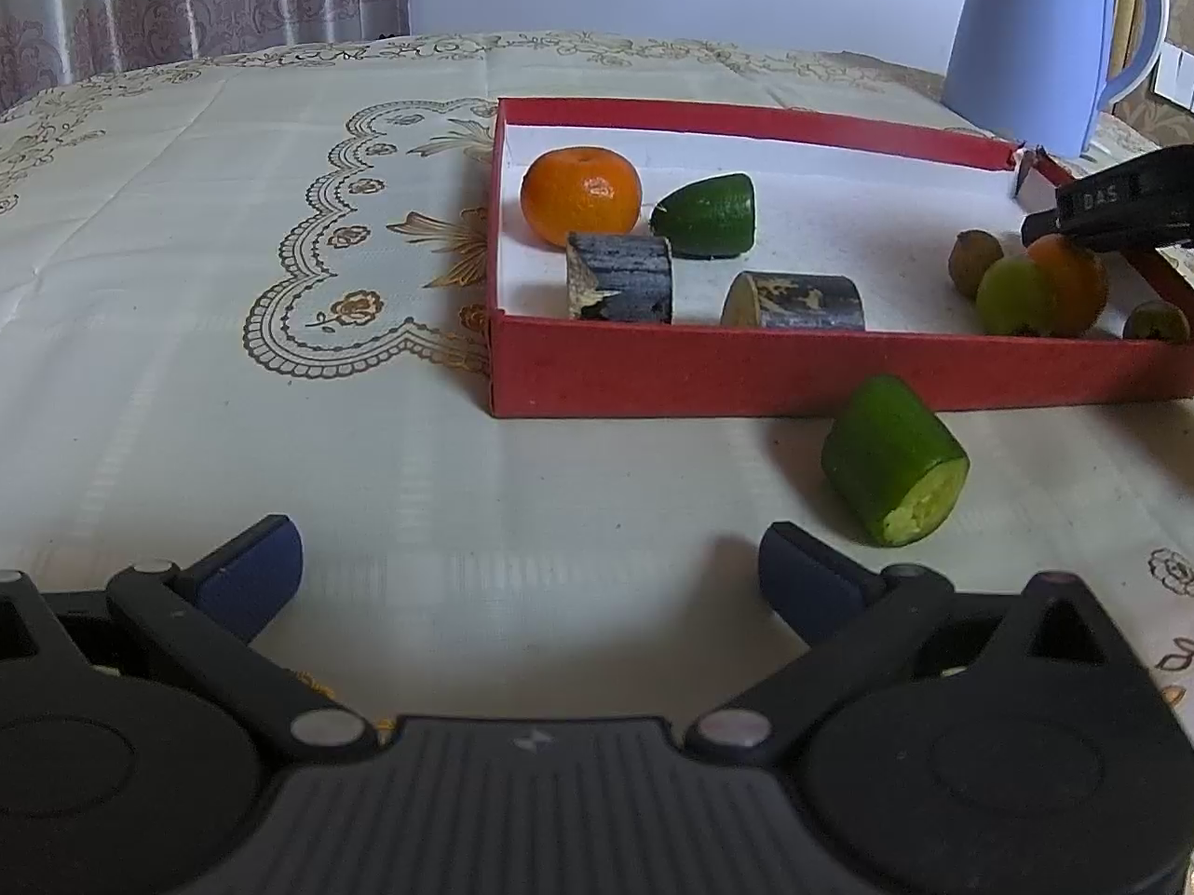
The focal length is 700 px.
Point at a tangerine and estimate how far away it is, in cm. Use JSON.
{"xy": [585, 188], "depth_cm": 24.3}
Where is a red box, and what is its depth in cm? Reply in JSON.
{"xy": [549, 369], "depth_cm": 17.7}
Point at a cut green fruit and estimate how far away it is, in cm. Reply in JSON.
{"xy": [889, 457], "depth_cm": 14.6}
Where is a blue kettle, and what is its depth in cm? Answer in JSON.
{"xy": [1029, 53], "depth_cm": 42.4}
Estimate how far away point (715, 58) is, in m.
0.55
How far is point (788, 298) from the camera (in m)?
0.18
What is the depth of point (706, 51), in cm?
57.7
